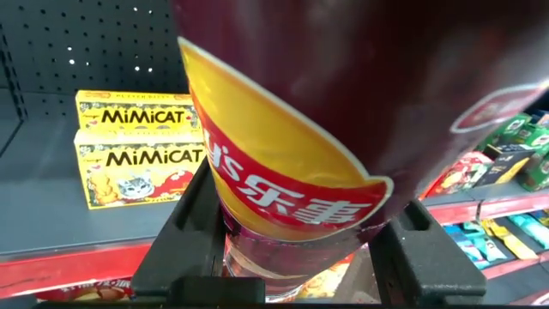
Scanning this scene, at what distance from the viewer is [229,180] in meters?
0.07

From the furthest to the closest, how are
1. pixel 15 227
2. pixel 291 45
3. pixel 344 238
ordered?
pixel 15 227
pixel 344 238
pixel 291 45

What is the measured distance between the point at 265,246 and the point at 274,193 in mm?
30

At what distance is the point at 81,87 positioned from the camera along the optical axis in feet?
1.53

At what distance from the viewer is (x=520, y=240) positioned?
0.95 metres

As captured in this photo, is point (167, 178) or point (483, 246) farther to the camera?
point (483, 246)

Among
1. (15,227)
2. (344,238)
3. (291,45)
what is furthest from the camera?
(15,227)

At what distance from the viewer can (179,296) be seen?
65mm

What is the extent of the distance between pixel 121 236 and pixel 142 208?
48 millimetres

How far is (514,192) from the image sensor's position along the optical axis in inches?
23.76

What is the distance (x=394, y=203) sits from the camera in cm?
6.2

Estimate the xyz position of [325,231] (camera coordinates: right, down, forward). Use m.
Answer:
(0.013, 0.020, 0.071)

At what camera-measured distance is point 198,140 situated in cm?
35.7

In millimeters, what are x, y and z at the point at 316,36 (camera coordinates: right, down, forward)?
(6, -14, 35)

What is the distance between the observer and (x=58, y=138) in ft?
1.47

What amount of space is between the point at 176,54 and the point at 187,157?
21.8cm

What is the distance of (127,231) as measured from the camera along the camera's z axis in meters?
0.34

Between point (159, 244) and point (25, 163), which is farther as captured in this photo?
point (25, 163)

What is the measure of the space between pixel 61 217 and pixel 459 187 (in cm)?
64.0

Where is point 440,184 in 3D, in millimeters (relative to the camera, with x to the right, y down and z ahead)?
(294, 57, 489)

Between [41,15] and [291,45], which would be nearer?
[291,45]

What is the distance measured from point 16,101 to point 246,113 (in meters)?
0.57

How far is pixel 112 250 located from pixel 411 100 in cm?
37.1
